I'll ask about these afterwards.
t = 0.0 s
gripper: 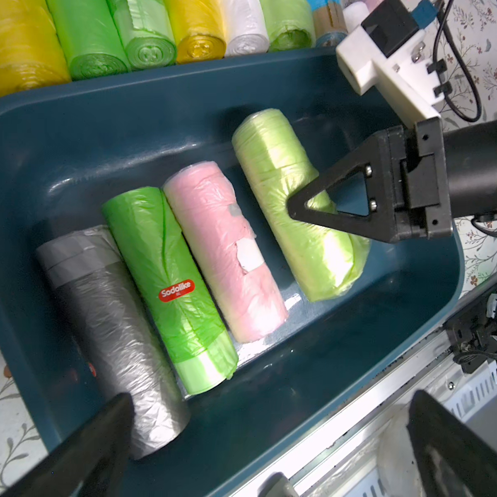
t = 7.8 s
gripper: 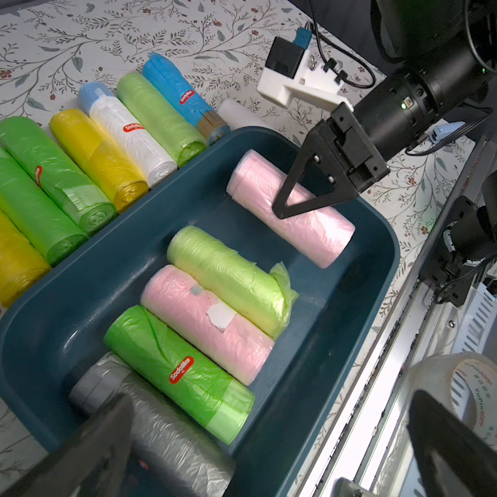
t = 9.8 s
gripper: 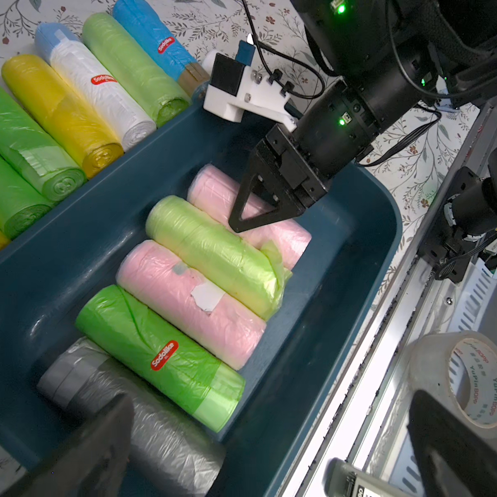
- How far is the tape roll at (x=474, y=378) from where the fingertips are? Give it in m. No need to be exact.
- I'd put it at 0.36 metres.
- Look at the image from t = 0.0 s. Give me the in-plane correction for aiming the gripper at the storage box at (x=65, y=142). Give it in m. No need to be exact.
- I'd say 0.14 metres to the left and 0.06 metres up.
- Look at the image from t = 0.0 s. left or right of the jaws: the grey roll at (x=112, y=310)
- Confirmed: left.
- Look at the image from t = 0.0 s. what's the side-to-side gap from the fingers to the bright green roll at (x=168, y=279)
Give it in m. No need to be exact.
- Estimate: 0.07 metres to the left.
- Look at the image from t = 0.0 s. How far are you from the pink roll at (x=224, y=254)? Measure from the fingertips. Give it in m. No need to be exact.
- About 0.12 metres straight-line.
